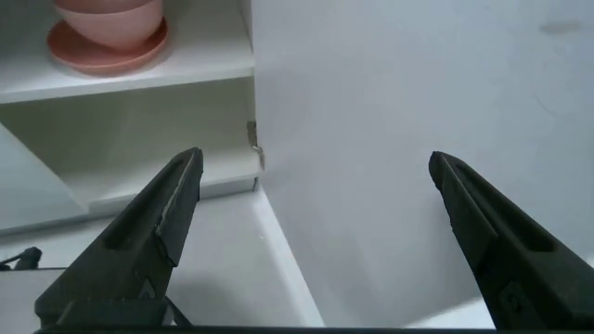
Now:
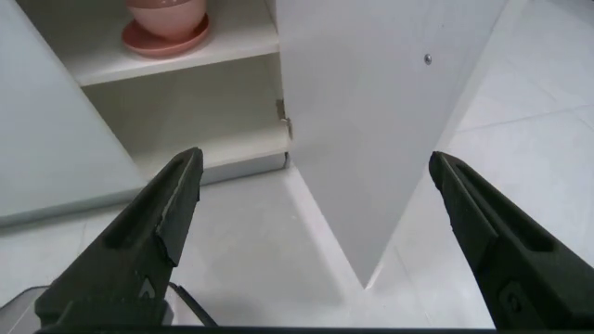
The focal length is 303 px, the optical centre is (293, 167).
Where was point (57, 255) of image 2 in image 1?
out of view
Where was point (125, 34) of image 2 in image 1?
[53, 40]
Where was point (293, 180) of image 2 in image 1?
[261, 205]
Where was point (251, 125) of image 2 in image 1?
[218, 143]
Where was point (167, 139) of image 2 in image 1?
[117, 155]
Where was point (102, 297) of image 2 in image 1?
on the gripper
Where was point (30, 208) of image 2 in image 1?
out of view
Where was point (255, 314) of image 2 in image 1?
out of view
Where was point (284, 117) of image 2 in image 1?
[255, 144]
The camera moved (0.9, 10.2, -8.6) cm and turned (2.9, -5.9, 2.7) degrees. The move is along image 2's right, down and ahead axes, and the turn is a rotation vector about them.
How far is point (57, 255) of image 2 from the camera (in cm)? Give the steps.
Same point in image 1: out of view, so can't triangulate
Depth by eye ≈ 78.2 cm
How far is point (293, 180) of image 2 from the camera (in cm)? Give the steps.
Same point in image 1: (261, 205)
Lens distortion: small
Corrected for the turn = (261, 205) rotated by (-2.9, 5.9, -2.7) degrees = (294, 221)
Parallax in y = 221 - 180 = 41 px
Pixels from centre = 221 - 167 = 54 px
Depth = (focal length · move down - pixels from centre · move ahead) / parallax = (303 · 10.2 - 54 · (-8.6)) / 41 = (3090.6 - (-464.4)) / 41 = 3555 / 41 = 86.7 cm
